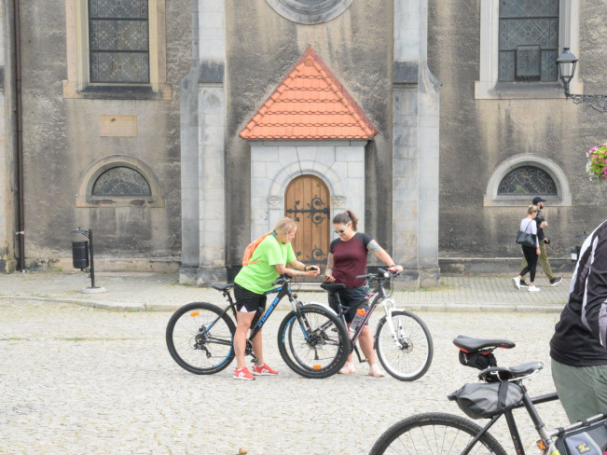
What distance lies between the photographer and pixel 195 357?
10.1 metres

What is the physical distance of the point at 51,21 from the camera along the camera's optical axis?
2168cm

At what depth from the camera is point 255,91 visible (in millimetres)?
19365

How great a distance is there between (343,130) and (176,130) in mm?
4742

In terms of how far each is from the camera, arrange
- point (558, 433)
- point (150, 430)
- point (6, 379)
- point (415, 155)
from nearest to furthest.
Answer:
point (558, 433) → point (150, 430) → point (6, 379) → point (415, 155)

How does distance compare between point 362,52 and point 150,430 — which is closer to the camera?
point 150,430

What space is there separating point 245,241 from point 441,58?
5834mm

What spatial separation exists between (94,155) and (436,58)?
7792 mm

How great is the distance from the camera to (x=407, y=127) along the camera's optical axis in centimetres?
1863

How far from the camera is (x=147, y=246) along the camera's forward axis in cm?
2163

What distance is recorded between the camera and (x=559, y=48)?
20275 mm

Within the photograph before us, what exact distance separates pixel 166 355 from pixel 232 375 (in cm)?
143

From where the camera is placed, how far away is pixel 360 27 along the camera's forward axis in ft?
63.3

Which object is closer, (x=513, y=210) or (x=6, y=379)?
(x=6, y=379)

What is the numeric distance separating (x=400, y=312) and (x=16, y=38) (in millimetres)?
14605

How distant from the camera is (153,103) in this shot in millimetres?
21582

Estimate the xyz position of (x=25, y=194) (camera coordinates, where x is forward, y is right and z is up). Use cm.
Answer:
(2171, -612, 72)

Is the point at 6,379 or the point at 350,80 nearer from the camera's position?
the point at 6,379

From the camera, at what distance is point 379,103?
1922 centimetres

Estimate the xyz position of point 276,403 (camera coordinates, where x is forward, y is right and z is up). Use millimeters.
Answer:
(8463, -239, -1553)

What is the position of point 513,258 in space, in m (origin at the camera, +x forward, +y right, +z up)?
(20.41, 4.52, -0.67)

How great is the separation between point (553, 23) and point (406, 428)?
57.7 ft

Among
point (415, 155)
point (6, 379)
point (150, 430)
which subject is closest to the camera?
point (150, 430)
